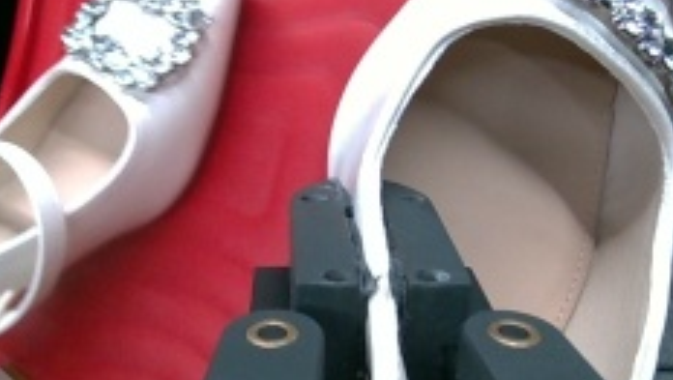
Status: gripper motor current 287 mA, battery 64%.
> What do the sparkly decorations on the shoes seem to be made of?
They seem to be made of clear crystals or rhinestones.
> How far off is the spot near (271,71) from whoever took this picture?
24.7 centimeters
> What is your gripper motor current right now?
My gripper motor current is 287 mA.
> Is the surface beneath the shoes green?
No
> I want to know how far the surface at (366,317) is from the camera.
8.4 centimeters
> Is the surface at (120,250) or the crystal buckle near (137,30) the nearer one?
The crystal buckle near (137,30)
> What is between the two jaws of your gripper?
the edge of a white shoe
